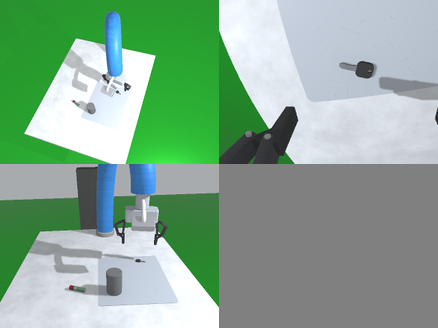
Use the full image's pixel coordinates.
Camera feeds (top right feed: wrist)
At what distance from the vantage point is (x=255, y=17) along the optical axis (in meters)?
0.183

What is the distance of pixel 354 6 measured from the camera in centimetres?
16.0

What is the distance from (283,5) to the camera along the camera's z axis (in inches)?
6.70

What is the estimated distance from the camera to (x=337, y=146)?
274 millimetres

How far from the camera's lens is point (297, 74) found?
0.213 m

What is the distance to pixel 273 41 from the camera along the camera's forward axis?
195 mm

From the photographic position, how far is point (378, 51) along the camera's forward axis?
0.592 feet

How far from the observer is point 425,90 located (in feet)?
0.650

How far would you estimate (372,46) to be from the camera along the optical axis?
17.8cm
